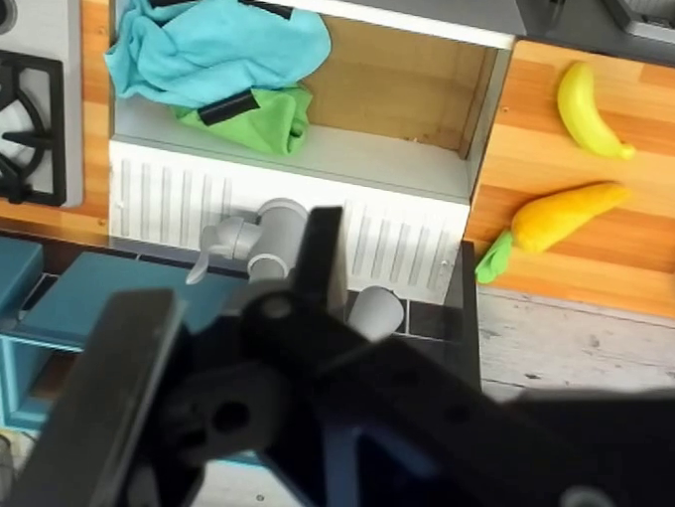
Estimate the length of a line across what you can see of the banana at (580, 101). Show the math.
Actual size ≈ 8.5 cm
Opposite edges: (565, 72), (609, 156)
Apparent size = sqrt((609 - 565)^2 + (156 - 72)^2) = 95 px
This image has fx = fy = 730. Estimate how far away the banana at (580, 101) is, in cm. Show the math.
Distance from the camera = focal length * actual size / apparent size = 730 * 8.5 / 95 = 65.3 cm
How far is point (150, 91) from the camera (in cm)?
65.4
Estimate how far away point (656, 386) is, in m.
0.665
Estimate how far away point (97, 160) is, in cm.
68.0
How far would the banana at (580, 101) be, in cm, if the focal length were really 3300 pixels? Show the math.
Distance from the camera = focal length * actual size / apparent size = 3300 * 8.5 / 95 = 295.3 cm
